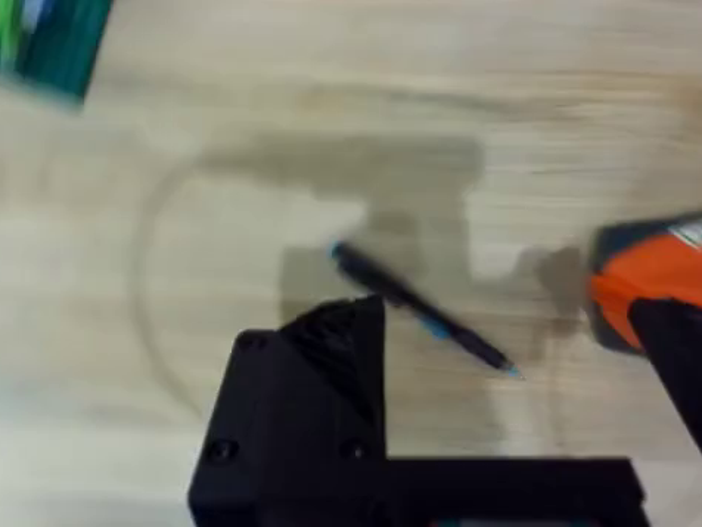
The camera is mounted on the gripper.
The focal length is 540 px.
Operator: What depth would a depth sensor at the camera report for the pen near x=421, y=310? In centimeters, please. No need to be exact.
Robot: About 34 cm from the camera.
Operator: camera to the green box near x=15, y=36 distance pls
In centimeters, please. No need to be exact.
Robot: Looks like 31 cm.
Operator: From where this photo was taken, how far away is point x=59, y=356? In centimeters, please. No need to be exact.
Robot: About 34 cm from the camera.
Operator: How far away from the viewer does point x=3, y=62 sit? In centimeters, please. No need to be exact.
Robot: Point x=3, y=62 sits about 33 cm away.
Operator: Between point x=3, y=62 and the green box near x=15, y=36, how far is it? In centimeters, please. No need to be exact.
Robot: About 3 cm, straight-line.
Operator: What's the depth to point x=544, y=248? In centimeters, please. No need to be exact.
Robot: The camera is 33 cm from point x=544, y=248.
Operator: What is the distance between the camera and point x=391, y=422? In centimeters, please. No need to be exact.
Robot: Roughly 34 cm from the viewpoint.
Operator: please estimate depth for point x=615, y=191
In centimeters, please. No need to be exact.
Robot: Maybe 33 cm.
